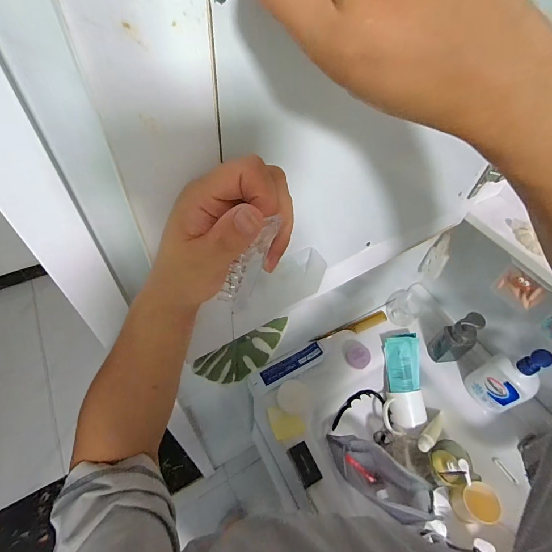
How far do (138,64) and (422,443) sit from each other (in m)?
0.781

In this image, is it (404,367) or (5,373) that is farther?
(5,373)

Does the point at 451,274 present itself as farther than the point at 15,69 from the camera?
Yes

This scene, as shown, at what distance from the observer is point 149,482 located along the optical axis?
10.88 inches

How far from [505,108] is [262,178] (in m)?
0.112

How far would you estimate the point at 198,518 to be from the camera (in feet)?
4.026

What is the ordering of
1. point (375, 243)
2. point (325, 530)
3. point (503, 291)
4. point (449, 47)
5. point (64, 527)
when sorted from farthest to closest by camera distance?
1. point (503, 291)
2. point (375, 243)
3. point (325, 530)
4. point (64, 527)
5. point (449, 47)

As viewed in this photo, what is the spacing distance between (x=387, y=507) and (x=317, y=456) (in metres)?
0.168

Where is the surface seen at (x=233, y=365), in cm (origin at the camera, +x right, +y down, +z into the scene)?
(-7.3, 15.2, 55.5)

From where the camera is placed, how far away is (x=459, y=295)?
0.773 metres

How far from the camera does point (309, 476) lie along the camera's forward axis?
0.585 m

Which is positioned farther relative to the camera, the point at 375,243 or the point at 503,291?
the point at 503,291

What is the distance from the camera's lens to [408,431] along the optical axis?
72.8cm

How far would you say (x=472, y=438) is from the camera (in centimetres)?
71.5

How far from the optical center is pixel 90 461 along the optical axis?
276 millimetres

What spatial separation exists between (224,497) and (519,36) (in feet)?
5.066

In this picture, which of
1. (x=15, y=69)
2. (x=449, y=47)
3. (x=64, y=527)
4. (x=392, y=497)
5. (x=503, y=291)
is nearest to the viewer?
(x=449, y=47)

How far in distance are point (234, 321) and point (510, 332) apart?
64.8 centimetres

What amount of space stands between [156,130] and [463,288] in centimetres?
78.6

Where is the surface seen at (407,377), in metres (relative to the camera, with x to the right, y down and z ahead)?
(0.302, 0.233, 0.745)

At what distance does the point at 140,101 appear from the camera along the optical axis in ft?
0.499

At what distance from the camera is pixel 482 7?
119mm

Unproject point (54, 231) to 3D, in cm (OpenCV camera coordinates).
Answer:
(-15.6, -3.2, 22.9)
